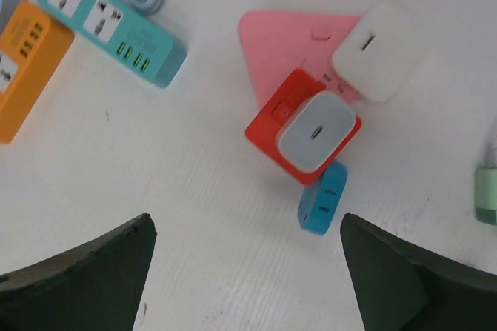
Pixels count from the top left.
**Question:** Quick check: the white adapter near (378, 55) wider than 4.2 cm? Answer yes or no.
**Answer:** Yes

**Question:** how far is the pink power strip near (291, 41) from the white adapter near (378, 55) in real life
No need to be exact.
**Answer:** 7 cm

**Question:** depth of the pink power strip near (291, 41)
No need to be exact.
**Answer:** 26 cm

